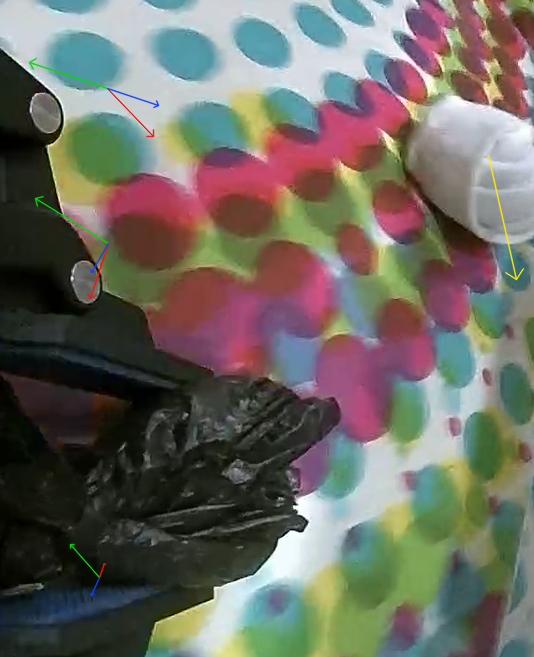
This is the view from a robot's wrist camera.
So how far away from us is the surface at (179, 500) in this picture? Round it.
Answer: about 4 inches
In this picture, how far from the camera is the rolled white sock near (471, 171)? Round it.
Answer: about 7 inches
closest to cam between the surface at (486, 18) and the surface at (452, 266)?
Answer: the surface at (452, 266)
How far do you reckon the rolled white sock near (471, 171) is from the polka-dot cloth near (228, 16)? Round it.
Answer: about 4 inches
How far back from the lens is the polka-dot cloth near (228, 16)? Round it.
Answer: about 7 inches
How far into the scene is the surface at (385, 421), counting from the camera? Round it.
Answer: about 7 inches
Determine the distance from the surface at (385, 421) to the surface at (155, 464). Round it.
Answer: about 4 inches
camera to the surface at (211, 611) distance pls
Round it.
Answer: about 5 inches
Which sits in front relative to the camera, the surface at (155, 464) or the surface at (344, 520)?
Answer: the surface at (155, 464)
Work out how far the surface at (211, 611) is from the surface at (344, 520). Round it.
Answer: about 2 inches
